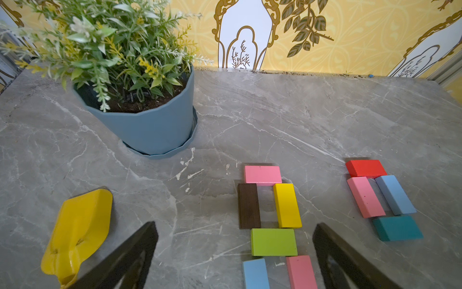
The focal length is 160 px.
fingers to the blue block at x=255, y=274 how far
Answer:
Roughly 15.0 cm.
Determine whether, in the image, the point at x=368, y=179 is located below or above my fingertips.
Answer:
Above.
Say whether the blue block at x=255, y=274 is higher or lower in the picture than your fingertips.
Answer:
Lower.
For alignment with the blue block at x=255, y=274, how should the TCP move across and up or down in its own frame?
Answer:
2.8 cm to the right, 14.0 cm down.
